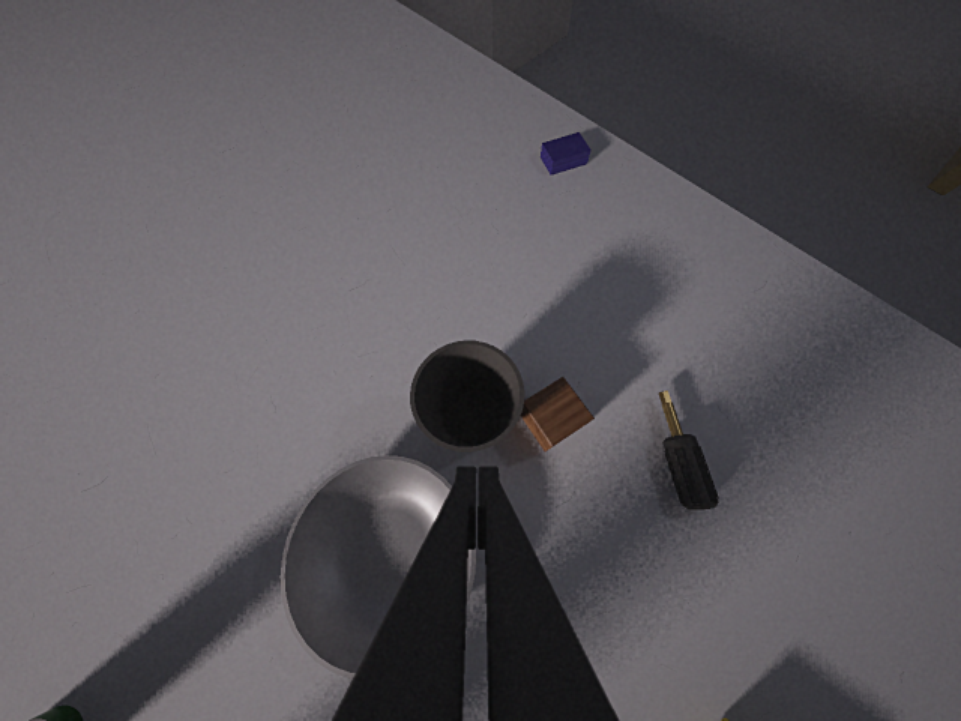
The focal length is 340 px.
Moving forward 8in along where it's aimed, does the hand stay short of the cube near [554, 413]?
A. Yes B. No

B. No

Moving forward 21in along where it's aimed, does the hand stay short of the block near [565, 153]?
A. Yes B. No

B. No

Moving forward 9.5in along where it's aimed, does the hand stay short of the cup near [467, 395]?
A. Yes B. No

B. No

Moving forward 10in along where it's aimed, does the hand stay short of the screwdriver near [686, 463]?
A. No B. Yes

A. No

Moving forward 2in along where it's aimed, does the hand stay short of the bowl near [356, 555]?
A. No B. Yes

B. Yes

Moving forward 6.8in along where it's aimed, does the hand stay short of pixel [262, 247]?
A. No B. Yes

B. Yes

